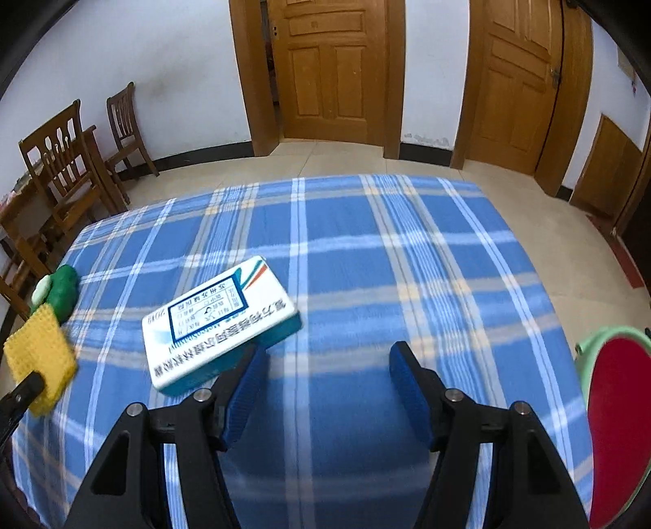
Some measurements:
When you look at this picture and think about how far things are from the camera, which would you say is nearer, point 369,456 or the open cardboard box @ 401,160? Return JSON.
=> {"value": null}
